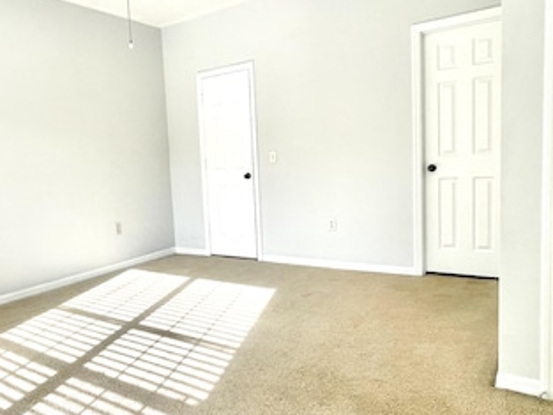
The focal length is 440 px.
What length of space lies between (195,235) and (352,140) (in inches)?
83.1

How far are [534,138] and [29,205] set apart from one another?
11.7ft

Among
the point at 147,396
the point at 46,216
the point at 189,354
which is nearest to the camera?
the point at 147,396

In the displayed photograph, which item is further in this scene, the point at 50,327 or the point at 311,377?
the point at 50,327

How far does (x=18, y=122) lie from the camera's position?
137 inches

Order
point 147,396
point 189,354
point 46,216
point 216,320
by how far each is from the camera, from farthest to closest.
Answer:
point 46,216 → point 216,320 → point 189,354 → point 147,396

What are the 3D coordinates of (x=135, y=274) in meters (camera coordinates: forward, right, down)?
(4.35, -1.49, 0.69)

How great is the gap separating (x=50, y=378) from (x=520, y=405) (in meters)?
2.19

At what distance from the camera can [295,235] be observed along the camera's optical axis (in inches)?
184

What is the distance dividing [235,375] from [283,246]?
2.52 m

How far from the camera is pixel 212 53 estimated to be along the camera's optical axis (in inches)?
189

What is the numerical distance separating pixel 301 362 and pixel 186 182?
3.17 metres

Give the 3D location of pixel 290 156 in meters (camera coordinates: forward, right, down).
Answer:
(4.60, 0.08, -0.52)

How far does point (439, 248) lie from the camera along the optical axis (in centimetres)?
421

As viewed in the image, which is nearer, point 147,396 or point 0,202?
point 147,396

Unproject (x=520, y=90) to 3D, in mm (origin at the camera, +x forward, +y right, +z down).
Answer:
(2131, 976, -492)

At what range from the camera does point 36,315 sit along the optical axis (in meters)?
3.10

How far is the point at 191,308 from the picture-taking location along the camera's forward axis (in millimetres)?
3345

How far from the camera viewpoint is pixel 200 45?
4.85 metres

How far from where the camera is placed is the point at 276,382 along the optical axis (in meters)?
2.24

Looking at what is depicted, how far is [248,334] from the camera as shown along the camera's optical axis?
112 inches

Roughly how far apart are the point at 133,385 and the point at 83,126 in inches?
112
